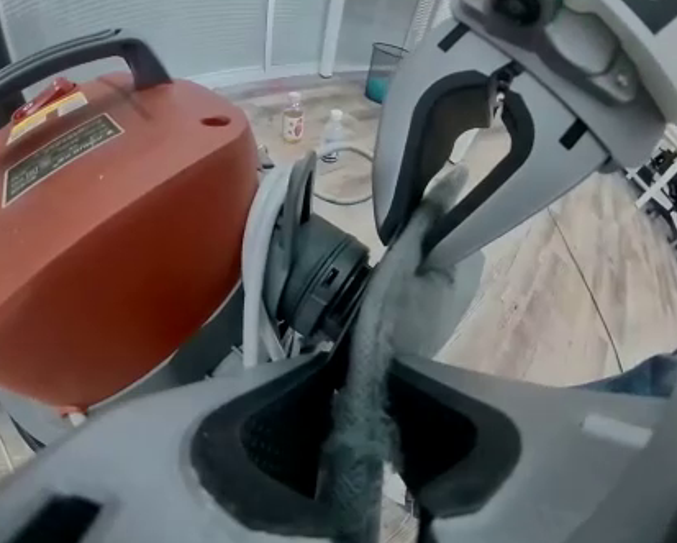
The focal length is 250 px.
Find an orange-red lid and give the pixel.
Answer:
[87, 228]

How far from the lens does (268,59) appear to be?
939 mm

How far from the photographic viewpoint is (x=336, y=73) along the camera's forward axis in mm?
1205

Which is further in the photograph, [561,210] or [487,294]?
[561,210]

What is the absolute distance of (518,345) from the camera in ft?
1.792

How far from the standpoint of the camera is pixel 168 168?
0.076m

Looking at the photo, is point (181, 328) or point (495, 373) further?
point (495, 373)

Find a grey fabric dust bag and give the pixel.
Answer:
(374, 343)

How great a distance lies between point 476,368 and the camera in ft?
1.657

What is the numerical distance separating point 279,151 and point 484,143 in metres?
1.064

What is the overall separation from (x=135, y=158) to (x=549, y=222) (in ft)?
4.163

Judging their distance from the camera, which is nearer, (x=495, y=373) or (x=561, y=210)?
(x=495, y=373)

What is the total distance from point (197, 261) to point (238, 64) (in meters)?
1.325

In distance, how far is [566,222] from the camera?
881 mm

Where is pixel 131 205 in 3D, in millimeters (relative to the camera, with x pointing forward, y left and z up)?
(67, 69, 19)

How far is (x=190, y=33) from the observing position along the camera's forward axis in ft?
2.109

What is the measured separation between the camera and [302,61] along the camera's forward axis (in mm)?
1056

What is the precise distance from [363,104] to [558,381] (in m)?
1.322

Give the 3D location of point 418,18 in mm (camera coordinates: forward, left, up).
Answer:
(1134, -559, 1744)
